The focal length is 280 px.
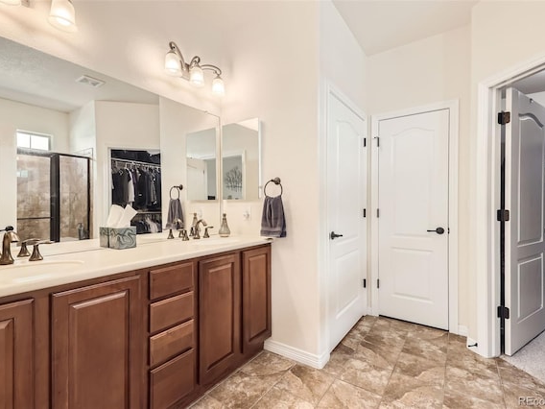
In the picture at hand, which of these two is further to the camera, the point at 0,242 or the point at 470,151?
the point at 470,151

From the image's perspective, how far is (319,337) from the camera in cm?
209

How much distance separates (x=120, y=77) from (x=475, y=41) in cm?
272

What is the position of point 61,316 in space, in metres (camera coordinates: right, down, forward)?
(-0.84, 0.45, 1.11)

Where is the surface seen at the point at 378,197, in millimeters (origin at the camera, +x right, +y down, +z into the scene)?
(1133, -76, 2962)

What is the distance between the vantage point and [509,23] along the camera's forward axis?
6.44ft

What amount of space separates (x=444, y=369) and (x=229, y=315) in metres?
1.61

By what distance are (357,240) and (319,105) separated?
4.66 feet

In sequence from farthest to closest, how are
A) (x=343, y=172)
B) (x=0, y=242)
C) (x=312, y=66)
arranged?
(x=343, y=172), (x=312, y=66), (x=0, y=242)

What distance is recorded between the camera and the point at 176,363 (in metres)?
1.54

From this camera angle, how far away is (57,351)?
3.60 ft

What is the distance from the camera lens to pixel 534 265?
93.2 inches

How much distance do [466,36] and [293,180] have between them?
83.4 inches

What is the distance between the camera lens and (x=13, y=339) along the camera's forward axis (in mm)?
993

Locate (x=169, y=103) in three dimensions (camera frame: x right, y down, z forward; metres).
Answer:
(-0.81, -0.80, 2.19)

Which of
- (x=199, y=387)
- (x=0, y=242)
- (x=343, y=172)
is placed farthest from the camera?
(x=343, y=172)

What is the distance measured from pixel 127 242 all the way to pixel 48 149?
0.68 metres

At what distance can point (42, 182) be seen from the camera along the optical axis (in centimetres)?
154

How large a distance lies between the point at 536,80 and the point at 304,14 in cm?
344

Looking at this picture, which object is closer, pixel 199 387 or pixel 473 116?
pixel 199 387

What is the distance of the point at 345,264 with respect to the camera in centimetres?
255

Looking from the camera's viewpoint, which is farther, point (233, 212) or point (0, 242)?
point (233, 212)

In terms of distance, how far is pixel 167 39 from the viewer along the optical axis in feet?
7.08
